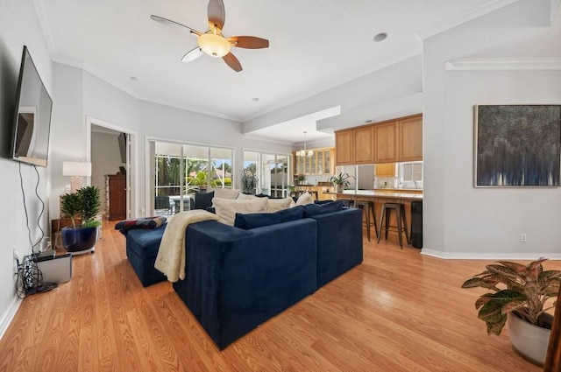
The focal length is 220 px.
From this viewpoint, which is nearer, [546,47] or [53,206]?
[546,47]

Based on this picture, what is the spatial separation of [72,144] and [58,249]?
5.64ft

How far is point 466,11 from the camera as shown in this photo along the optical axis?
2.77 m

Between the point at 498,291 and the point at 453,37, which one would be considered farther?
the point at 453,37

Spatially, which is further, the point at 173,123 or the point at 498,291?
the point at 173,123

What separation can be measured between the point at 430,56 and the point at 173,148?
575 centimetres

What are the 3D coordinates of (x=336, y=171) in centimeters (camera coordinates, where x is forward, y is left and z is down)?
(846, -211, -53)

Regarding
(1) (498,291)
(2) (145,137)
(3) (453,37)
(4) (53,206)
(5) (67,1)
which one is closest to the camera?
(1) (498,291)

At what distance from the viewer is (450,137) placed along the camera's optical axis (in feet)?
10.4

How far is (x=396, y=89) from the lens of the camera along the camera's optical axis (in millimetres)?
3885

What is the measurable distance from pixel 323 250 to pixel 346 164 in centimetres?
308

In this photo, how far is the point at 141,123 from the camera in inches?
208

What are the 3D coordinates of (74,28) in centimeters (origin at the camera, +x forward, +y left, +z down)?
(298, 275, -211)

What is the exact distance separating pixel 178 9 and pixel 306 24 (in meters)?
1.57

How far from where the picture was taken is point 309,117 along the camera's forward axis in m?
5.65

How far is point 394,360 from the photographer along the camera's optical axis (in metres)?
1.40

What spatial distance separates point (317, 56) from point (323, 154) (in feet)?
17.6

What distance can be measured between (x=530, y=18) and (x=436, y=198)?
2254 mm

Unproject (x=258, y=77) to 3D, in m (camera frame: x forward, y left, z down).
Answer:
(4.39, 0.44, -2.14)

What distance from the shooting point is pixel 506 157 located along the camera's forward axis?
3104mm

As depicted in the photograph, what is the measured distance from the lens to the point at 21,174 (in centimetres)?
211

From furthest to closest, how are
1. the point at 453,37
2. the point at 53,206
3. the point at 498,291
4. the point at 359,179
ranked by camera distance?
the point at 359,179
the point at 53,206
the point at 453,37
the point at 498,291

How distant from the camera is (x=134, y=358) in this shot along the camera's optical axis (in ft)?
4.57
